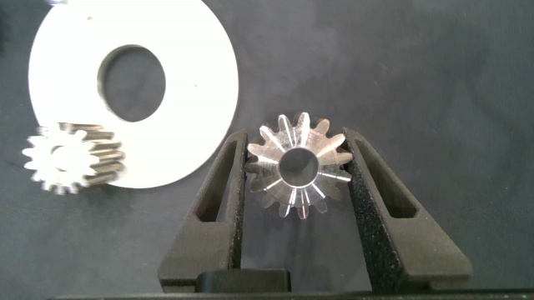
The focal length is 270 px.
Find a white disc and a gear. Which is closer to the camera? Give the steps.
White disc: pixel (171, 141), depth ≈ 17.6 cm
Gear: pixel (288, 157), depth ≈ 10.3 cm
Compare the depths: 10.3 < 17.6
Closer: gear
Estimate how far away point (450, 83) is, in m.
0.167
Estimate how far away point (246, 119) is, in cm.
17.9
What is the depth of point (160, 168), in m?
0.178
